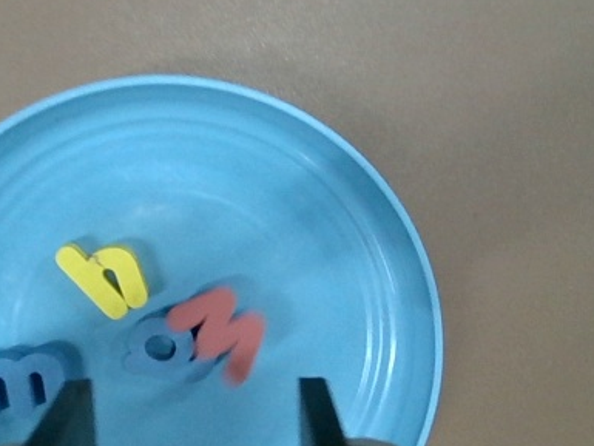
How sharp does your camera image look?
Somewhat soft and blurry
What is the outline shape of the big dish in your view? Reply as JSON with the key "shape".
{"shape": "round"}
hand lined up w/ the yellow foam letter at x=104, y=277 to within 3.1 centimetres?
No
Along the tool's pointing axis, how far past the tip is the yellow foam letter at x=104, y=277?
6 centimetres
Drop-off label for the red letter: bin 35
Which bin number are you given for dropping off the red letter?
Bin 35
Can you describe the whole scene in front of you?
A light-blue round plate sits on a plain brownish surface, partly cut off by the left and bottom edges of the view. On it are a yellow letter, a red letter overlapping a blue piece, and another blue letter at the left. The dark tips of my gripper show at the bottom.
